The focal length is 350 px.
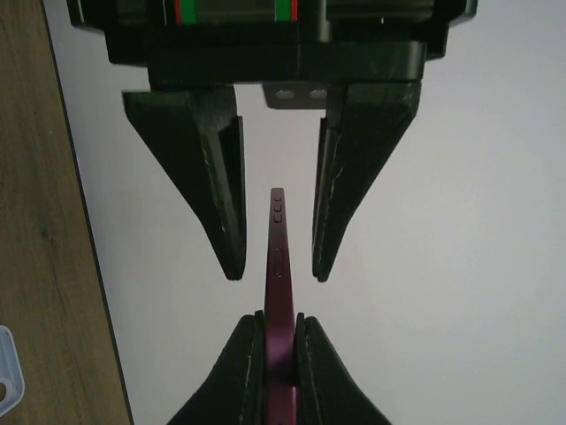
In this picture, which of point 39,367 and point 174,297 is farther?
point 174,297

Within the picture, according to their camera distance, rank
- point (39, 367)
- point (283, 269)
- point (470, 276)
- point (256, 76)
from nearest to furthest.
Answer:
point (256, 76) < point (283, 269) < point (39, 367) < point (470, 276)

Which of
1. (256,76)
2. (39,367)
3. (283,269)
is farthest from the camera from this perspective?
(39,367)

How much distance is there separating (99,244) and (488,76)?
0.680 m

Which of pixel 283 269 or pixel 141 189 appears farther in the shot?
pixel 141 189

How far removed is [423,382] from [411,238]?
0.738 ft

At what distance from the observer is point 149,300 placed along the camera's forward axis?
552 mm

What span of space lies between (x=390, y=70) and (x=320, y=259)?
0.221ft

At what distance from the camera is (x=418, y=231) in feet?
1.769

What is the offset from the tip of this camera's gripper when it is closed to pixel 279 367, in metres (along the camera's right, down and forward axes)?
(-0.002, -0.001, -0.022)

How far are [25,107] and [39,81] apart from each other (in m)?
0.067

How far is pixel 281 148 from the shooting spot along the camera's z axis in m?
0.555

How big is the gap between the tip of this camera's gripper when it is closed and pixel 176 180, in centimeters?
5.6

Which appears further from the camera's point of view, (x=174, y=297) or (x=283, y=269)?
(x=174, y=297)

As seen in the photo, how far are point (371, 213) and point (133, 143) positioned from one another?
40.1cm

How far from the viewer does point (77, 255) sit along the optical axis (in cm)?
47.7

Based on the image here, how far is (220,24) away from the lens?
8.2cm

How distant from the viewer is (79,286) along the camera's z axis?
1.528ft

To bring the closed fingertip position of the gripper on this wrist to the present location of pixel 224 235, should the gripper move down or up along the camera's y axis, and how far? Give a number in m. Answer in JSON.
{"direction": "up", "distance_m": 0.026}

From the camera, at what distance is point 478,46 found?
1.787ft

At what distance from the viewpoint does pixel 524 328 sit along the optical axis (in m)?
0.531

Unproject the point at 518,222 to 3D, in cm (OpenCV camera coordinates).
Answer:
(37.1, 1.6, 53.4)

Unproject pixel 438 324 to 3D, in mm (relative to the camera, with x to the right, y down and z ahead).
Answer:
(245, 175, 536)

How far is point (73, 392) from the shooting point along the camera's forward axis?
1.337 ft

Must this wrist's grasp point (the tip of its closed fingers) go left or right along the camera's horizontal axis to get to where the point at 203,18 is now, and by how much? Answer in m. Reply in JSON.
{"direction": "left", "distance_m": 0.020}

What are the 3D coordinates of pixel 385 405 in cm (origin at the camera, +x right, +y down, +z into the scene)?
(16.3, 30.3, 53.6)
